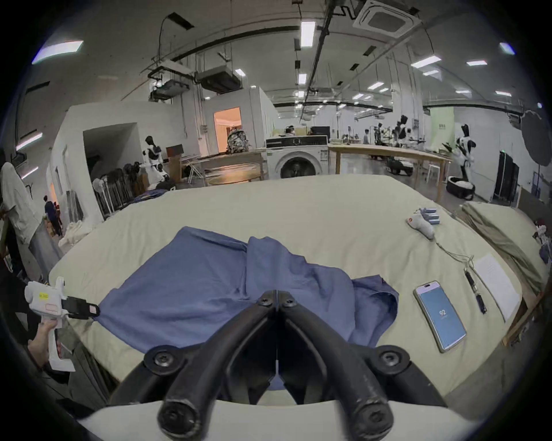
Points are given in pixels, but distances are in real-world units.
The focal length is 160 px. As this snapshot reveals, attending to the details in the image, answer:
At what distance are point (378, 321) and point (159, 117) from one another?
675.6 cm

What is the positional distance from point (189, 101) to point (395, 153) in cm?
677.0

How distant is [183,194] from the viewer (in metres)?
1.019

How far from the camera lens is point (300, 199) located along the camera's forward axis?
0.706 m

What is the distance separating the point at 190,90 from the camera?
14.228 ft

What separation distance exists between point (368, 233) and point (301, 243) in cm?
19.9

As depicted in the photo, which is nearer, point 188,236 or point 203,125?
point 188,236

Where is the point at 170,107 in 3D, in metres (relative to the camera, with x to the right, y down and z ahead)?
(-3.943, -4.220, 4.297)

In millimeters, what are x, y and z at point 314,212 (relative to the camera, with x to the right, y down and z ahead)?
(139, -31, 580)

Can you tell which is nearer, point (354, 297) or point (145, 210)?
point (354, 297)

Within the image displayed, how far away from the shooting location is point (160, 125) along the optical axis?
160.37 inches

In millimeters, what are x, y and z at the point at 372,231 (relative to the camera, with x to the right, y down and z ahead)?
(285, 32, 430)

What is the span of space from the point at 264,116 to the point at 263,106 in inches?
18.15

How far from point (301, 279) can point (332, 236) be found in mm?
188

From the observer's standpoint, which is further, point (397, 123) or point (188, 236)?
point (397, 123)

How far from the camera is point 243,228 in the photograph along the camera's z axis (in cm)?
52.2

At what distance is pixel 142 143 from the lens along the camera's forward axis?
11.586ft

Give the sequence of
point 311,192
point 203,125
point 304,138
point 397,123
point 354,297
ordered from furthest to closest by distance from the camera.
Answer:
point 203,125, point 397,123, point 304,138, point 311,192, point 354,297

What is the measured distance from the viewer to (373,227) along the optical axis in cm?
44.6

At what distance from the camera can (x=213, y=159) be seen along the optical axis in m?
1.576

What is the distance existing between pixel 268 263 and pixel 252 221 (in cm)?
24.6

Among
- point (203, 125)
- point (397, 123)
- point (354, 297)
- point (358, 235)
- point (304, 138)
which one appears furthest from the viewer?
point (203, 125)

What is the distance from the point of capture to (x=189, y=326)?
0.230 meters
